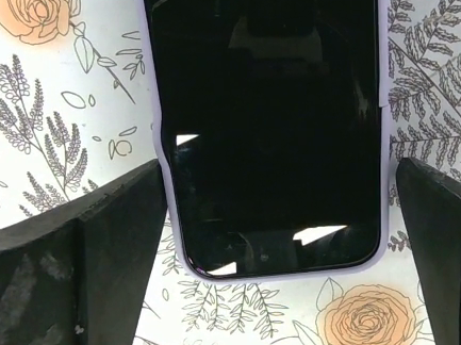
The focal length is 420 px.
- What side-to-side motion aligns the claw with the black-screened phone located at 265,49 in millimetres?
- Left 4 mm.
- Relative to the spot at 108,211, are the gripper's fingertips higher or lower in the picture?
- Higher.
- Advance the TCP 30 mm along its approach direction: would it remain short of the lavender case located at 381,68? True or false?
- False.
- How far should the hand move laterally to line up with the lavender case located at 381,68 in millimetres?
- Right 32 mm.
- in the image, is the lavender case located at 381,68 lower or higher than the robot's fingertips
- Higher.
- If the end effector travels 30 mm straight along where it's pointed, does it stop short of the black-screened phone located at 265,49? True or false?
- False.
